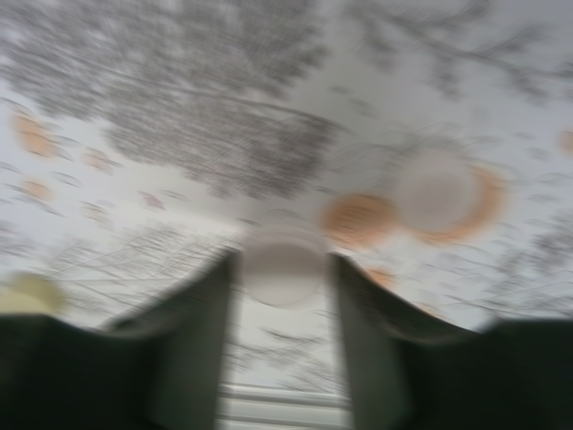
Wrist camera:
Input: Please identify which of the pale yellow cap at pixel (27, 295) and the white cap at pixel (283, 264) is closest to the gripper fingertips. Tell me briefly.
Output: Should be the white cap.
